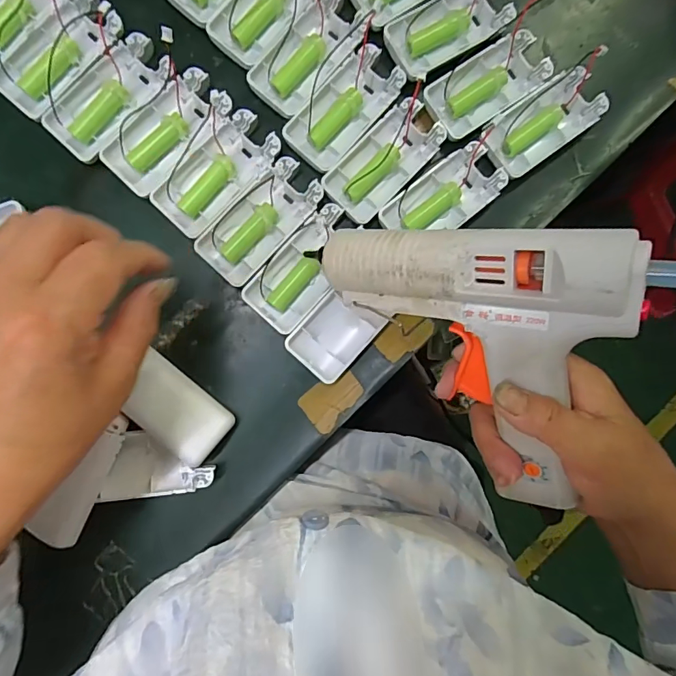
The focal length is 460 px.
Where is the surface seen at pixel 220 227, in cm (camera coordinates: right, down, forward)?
(-8.4, -7.9, 32.6)

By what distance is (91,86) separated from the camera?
1.073 ft

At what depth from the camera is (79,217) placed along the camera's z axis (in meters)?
0.212

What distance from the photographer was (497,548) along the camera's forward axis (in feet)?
1.206

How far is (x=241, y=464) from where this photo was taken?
330mm

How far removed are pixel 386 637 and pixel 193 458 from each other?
0.168 m

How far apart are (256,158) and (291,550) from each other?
0.878 feet

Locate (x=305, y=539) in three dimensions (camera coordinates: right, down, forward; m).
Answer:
(-0.015, 0.093, 0.209)

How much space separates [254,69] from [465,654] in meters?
0.370

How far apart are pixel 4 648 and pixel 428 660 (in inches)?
8.74

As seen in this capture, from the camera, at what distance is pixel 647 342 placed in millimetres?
1106

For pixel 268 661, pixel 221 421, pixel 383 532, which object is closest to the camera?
pixel 268 661

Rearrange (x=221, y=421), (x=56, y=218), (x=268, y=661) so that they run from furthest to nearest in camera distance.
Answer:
(x=221, y=421) → (x=56, y=218) → (x=268, y=661)

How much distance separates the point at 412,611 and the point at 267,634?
0.226 feet

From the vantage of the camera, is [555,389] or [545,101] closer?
[555,389]

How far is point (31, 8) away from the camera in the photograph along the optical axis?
0.323m

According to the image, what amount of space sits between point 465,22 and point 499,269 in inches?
8.78

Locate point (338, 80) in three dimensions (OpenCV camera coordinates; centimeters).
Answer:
(0.1, -18.7, 33.3)

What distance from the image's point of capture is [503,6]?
33.6cm

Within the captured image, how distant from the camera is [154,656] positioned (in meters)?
0.189

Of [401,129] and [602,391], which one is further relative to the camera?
[401,129]

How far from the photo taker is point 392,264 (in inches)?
10.15

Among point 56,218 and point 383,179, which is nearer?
point 56,218
